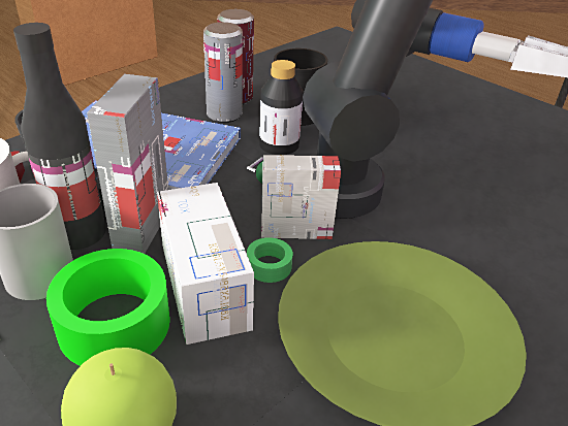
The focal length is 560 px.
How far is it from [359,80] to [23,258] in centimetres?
36.8

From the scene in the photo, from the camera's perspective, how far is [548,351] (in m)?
0.521

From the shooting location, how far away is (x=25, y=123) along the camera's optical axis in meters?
0.506

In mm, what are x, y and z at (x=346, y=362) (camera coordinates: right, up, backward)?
(54, -130, -493)

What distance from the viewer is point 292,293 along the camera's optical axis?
0.533 meters

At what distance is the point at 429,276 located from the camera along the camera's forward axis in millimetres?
571

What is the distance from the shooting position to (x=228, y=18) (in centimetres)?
78.4

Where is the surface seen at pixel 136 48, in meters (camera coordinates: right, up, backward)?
(-0.674, 0.752, -2.519)

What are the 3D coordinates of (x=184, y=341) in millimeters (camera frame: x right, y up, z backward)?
(-90, -117, -504)

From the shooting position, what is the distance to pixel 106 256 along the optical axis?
51.7 cm

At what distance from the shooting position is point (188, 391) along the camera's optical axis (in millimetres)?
465

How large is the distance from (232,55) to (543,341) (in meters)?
0.505

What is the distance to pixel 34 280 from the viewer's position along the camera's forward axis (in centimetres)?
51.8

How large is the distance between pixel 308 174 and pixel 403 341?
18.4 centimetres

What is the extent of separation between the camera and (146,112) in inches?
21.03
